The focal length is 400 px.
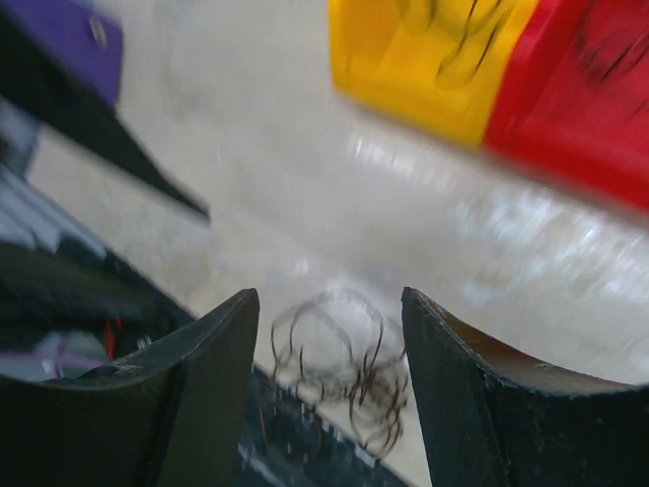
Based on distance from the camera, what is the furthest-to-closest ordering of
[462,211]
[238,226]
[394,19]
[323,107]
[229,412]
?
[238,226] → [323,107] → [394,19] → [462,211] → [229,412]

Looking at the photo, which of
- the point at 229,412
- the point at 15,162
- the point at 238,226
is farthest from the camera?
the point at 15,162

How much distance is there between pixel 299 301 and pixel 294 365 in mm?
52

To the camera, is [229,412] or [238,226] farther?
[238,226]

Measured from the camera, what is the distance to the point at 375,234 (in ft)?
1.000

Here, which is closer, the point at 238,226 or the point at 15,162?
the point at 238,226

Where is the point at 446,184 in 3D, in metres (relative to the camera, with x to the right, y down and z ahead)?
(0.082, -0.047, 0.286)

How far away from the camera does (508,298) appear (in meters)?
0.262

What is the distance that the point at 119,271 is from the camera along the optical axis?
419mm

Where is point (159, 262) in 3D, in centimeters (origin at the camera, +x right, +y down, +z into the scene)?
(-17.2, 1.3, 39.6)

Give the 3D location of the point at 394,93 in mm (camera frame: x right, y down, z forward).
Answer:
(42, -105, 267)

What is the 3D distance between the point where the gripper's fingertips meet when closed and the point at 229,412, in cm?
5.6

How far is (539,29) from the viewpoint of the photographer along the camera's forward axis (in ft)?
0.640

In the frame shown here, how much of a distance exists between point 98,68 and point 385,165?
0.341 metres

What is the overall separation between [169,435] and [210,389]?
0.071 ft

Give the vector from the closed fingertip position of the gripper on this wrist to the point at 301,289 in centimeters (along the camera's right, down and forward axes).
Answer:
(-2.4, 1.5, 17.8)

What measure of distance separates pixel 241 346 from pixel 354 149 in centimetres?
23.0

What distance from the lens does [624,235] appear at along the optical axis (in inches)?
9.39

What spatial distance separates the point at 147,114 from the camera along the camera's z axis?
423 mm

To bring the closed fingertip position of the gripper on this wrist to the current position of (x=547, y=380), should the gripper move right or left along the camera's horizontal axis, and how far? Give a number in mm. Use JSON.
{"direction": "right", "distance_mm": 36}

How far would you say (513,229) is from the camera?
0.265 metres

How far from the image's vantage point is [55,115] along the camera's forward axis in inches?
4.71

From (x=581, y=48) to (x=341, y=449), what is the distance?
32.3 cm

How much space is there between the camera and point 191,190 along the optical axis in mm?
387

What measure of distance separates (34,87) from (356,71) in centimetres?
20.7

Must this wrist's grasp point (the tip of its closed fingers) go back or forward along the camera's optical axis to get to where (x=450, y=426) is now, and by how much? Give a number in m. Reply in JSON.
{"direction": "back", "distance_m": 0.061}

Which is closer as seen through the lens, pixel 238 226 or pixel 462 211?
pixel 462 211
